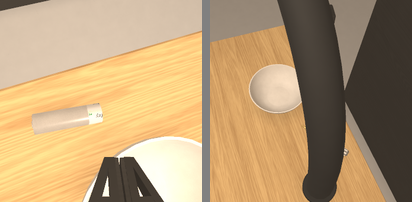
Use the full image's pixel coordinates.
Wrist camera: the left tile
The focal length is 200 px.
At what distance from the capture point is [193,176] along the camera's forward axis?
24.7cm

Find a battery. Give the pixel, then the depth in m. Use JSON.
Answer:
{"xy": [66, 118], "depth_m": 0.201}

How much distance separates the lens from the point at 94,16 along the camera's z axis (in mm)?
973

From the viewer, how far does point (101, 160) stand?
0.238 m

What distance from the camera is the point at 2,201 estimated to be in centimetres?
21.5

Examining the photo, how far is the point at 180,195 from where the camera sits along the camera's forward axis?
10.20 inches

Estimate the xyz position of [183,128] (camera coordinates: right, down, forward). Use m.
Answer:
(0.103, 0.034, 0.261)

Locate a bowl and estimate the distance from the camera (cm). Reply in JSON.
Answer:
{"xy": [183, 191], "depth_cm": 25.7}

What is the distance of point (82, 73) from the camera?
0.221 metres

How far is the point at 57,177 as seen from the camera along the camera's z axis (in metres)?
0.227

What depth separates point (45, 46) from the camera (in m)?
0.932
